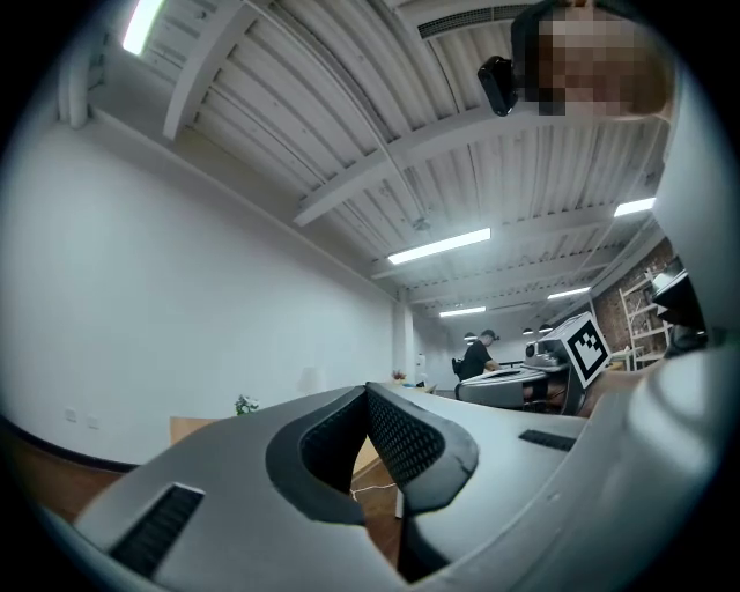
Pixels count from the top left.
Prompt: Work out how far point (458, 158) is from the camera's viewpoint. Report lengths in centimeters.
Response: Roughly 121.9cm from the viewpoint.

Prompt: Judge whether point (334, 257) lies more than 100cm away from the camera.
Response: Yes.

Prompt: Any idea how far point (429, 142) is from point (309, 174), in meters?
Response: Around 1.116m.

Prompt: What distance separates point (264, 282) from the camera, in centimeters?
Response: 148.3cm, roughly.

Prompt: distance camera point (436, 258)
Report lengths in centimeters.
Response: Around 234.8cm.

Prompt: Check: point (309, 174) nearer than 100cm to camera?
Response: No.

